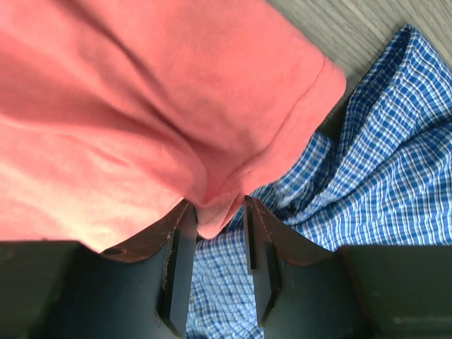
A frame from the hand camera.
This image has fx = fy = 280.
Where does the blue checked cloth at (378, 188) sit, left or right, with respect to the gripper?
Right
